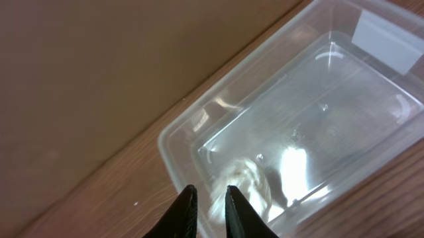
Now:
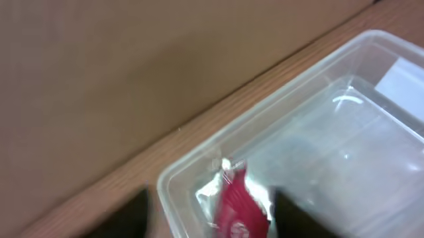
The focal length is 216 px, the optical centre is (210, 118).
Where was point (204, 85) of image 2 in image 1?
[197, 58]
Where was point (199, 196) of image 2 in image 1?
[200, 151]
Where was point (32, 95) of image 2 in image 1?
[61, 83]
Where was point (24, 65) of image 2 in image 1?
[50, 63]
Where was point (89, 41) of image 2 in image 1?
[90, 38]
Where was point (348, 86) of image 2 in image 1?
[331, 42]
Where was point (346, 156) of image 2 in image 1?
[324, 109]
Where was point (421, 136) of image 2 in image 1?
[396, 84]
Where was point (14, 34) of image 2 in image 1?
[39, 42]
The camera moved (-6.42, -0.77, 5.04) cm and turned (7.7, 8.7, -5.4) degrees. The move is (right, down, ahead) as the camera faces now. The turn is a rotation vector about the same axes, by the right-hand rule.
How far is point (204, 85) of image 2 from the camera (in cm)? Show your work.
Match in image 1: (197, 58)
Lens distortion: small
Corrected for the turn = (197, 58) rotated by (-7.7, -8.7, 5.4) degrees = (169, 85)
Shift in x = 169 − 204 = -35 px
Pixels from centre = 169 − 210 = -41 px
Depth = (focal length × move right − pixels from centre × move ahead) ÷ shift = (216 × (-6.42) − (-41) × 5.04) ÷ (-35) = (-1386.72 − (-206.64)) ÷ (-35) = -1180.08 ÷ (-35) = 33.7 cm
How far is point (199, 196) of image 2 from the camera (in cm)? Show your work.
Match in image 1: (200, 151)
Lens distortion: small
Corrected for the turn = (200, 151) rotated by (-7.7, -8.7, 5.4) degrees = (161, 180)
Shift in x = 161 − 199 = -38 px
Pixels from centre = 161 − 210 = -49 px
Depth = (focal length × move right − pixels from centre × move ahead) ÷ shift = (216 × (-6.42) − (-49) × 5.04) ÷ (-38) = (-1386.72 − (-246.96)) ÷ (-38) = -1139.76 ÷ (-38) = 30.0 cm
